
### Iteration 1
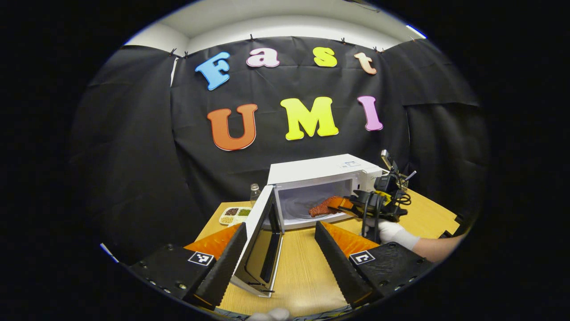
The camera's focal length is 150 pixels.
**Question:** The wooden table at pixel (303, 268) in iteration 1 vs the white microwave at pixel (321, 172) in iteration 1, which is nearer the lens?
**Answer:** The wooden table


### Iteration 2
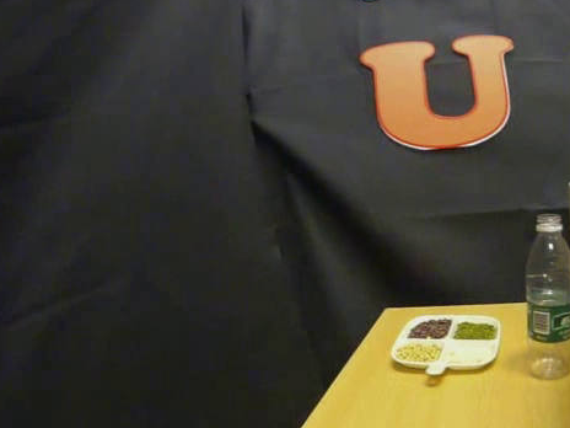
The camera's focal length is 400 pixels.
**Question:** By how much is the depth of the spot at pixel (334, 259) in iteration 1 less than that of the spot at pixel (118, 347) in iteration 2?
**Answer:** 21.0 inches

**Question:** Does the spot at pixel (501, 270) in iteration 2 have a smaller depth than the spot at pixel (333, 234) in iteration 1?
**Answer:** No

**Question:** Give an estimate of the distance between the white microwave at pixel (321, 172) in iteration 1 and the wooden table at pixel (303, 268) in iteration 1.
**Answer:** 13.8 inches

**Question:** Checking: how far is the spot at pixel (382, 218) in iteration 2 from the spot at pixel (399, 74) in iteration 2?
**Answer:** 13.2 inches

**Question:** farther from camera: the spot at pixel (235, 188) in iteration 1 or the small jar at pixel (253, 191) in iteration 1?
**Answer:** The spot at pixel (235, 188) in iteration 1

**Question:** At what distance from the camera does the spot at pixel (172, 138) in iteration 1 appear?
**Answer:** 25.1 inches

